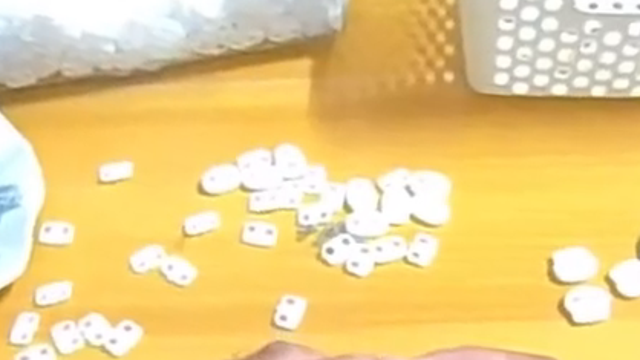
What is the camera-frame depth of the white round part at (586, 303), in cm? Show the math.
Opposite edges: (559, 305), (613, 305)
True size parallel to the image plane ~ 2.7 cm
Size in the image = 613 - 559 = 54 px
Focal length ~ 950 px
Distance = focal length * true size / size in the image = 950 * 2.7 / 54 = 47.5 cm
